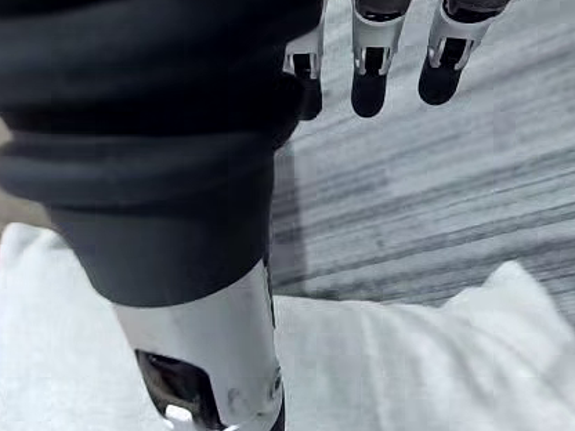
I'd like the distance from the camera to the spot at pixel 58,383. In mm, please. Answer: 208 mm
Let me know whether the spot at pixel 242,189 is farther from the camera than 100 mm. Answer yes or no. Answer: no
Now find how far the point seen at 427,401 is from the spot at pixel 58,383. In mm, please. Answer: 203 mm
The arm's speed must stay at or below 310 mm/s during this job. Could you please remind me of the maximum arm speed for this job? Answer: The maximum arm speed for this job is 310 mm/s.
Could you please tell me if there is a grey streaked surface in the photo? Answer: Yes, there is a grey streaked surface in the photo.
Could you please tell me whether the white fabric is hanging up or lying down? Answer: Lying down
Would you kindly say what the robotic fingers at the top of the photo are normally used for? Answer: They are normally used for gripping and handling objects.
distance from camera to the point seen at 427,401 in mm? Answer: 255 mm
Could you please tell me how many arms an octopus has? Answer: An octopus has eight arms.
